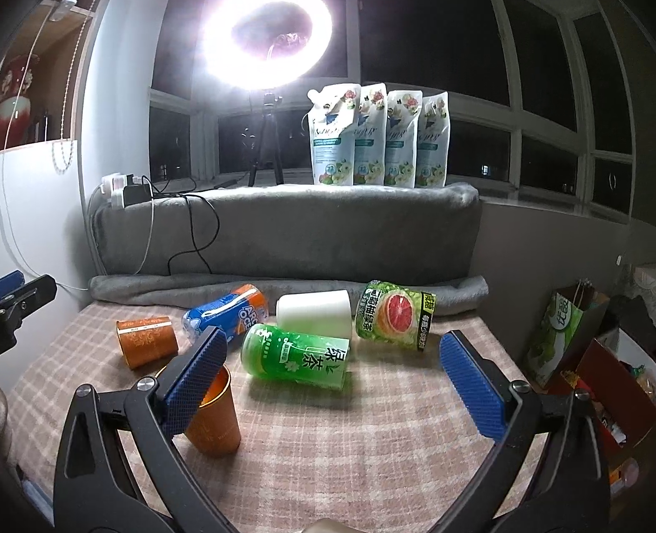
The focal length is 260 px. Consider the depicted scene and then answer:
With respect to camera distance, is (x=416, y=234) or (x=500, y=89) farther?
(x=500, y=89)

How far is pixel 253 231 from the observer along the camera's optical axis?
1.365 feet

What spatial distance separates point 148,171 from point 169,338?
0.669 meters

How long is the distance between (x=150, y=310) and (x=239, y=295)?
221mm

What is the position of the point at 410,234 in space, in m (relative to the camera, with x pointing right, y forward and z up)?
(0.136, 0.411, 0.053)

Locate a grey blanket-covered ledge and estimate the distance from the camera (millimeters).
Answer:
(288, 240), 421 millimeters

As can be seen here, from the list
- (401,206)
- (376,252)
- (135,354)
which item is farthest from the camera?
(376,252)

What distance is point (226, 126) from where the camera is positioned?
104.0 centimetres

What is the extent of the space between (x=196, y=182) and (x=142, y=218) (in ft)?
2.372

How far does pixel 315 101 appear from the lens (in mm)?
466

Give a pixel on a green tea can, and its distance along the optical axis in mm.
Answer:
(297, 357), 259 mm

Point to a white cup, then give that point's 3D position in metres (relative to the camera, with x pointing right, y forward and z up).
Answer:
(316, 313), at (-0.015, 0.320, -0.059)

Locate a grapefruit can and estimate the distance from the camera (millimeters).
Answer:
(397,321), 302 millimeters

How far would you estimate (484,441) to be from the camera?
177 millimetres

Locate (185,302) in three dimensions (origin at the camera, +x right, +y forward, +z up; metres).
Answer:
(-0.260, 0.417, -0.067)

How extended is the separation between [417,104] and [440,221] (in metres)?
0.260

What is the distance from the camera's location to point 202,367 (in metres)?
0.086

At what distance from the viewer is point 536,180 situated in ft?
3.454

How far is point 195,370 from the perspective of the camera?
0.262 ft

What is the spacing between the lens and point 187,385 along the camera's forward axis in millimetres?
73
